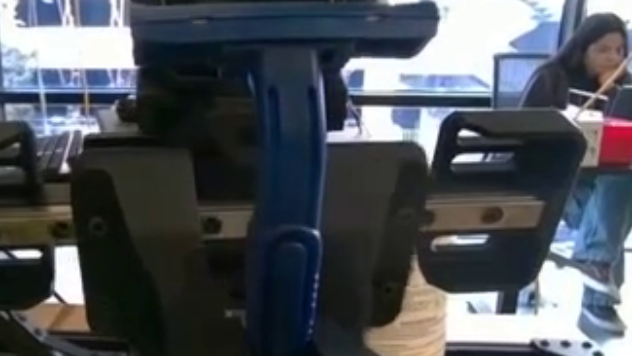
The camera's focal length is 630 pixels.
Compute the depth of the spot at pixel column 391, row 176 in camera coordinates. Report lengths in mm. 162 millimetres
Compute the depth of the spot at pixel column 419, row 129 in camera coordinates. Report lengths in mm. 3433 millimetres
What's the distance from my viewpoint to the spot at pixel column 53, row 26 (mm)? 3140 millimetres
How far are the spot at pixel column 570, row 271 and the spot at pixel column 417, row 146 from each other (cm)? 316.5 centimetres
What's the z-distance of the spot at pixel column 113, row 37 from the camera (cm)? 316.9 centimetres
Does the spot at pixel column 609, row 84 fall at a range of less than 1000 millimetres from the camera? No
